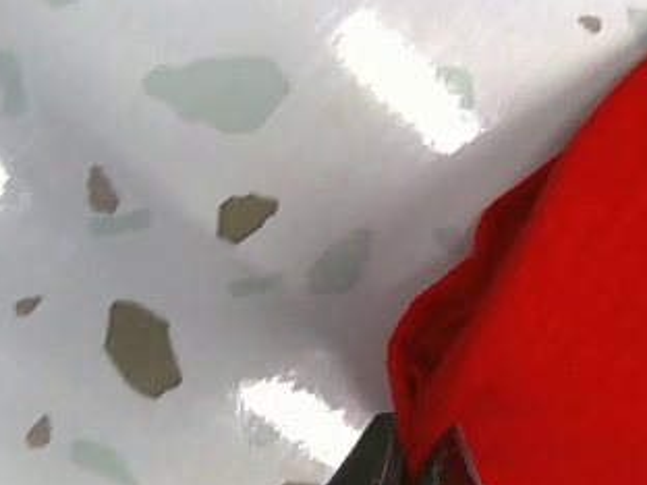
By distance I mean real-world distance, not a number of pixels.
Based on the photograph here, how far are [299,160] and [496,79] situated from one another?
1.66 inches

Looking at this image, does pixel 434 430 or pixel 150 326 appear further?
pixel 150 326

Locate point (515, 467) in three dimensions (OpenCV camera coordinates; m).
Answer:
(0.042, 0.049, 0.171)

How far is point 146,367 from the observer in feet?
0.545

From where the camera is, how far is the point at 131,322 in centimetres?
16.3

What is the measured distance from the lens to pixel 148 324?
164 millimetres

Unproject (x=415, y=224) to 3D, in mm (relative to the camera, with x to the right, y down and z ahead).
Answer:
(19, -4, 166)

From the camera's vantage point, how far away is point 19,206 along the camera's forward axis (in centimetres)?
15.5

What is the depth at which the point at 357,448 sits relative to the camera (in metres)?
0.123

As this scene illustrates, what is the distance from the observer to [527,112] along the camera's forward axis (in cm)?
16.3

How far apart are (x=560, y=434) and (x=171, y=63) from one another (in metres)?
0.110

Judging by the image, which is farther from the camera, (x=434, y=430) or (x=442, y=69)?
(x=442, y=69)

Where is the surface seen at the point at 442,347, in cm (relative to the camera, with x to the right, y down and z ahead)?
(2.4, 2.1, 16.3)

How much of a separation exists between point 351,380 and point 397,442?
48mm

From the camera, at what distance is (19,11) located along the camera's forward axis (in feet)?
0.483

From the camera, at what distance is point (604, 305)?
0.556 ft

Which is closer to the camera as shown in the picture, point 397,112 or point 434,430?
point 434,430

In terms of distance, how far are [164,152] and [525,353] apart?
82 mm

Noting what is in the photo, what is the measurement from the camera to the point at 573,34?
16.0 centimetres

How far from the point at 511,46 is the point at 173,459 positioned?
10.9cm

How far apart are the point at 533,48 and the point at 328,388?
8.2 centimetres
